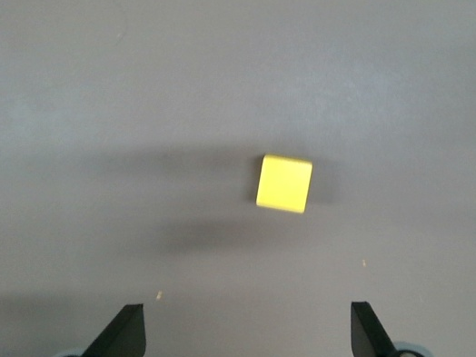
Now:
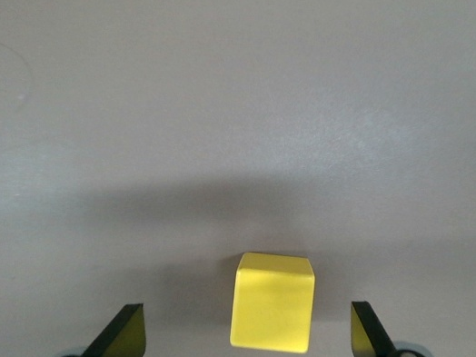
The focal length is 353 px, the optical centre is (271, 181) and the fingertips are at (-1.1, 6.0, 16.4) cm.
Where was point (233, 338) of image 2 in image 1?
[258, 201]
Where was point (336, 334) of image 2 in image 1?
[325, 214]
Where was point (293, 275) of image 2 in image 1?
[299, 163]
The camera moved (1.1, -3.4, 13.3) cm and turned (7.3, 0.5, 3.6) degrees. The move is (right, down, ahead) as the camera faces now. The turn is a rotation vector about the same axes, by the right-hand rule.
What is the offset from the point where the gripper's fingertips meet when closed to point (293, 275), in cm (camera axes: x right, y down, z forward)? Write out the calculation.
In image 1: (299, 163)
Lens distortion: small
Without the rotation = (299, 163) rotated by (-7.3, -0.5, -3.6) degrees = (296, 206)
Disparity in y = 206 − 275 = -69 px
Pixels from centre = 206 − 181 = 25 px
Depth = (focal length × move down − pixels from centre × move ahead) ÷ disparity = (353 × (-3.4) − 25 × 13.3) ÷ (-69) = (-1200.2 − 332.5) ÷ (-69) = -1532.7 ÷ (-69) = 22.2 cm
Right of the camera = (x − centre x) × depth ÷ focal length = (293 − 271) × 22.2 ÷ 353 = 1.4 cm
Down from the camera = (y − centre y) × depth ÷ focal length = (275 − 181) × 22.2 ÷ 353 = 5.9 cm
Offset = (right, down, depth) − fingertips = (1.4, 5.9, 22.2) − (-1.1, 6.0, 16.4) = (2.5, -0.1, 5.8) cm
Would closing now pinch that exact spot? no
